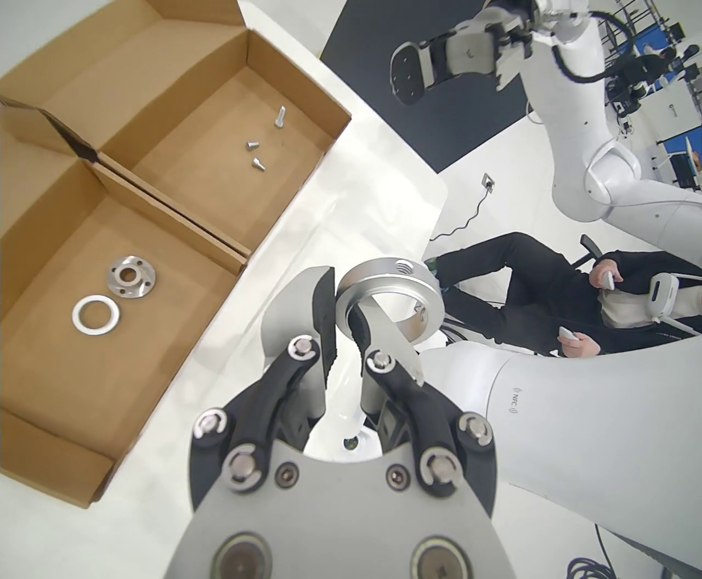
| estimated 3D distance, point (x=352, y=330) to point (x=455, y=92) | 121.2 cm |
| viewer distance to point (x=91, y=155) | 29.2 cm |
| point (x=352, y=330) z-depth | 12.6 cm |
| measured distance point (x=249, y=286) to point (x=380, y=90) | 114.2 cm |
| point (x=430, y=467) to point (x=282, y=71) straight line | 57.5 cm |
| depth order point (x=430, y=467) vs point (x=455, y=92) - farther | point (x=455, y=92) |
